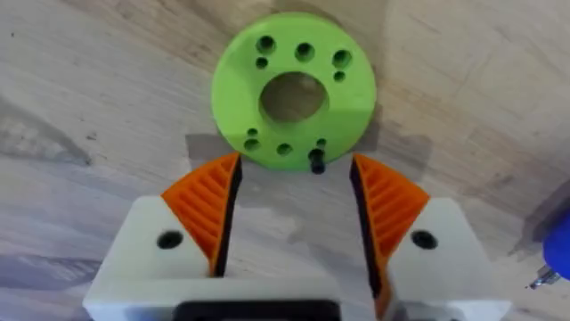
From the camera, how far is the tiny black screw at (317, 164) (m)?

0.207 metres

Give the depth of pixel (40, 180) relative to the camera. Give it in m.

0.221 metres

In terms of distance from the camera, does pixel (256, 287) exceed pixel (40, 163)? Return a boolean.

false

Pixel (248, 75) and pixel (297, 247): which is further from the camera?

pixel (297, 247)

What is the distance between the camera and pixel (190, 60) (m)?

0.181 metres

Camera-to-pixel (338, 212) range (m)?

0.244 metres

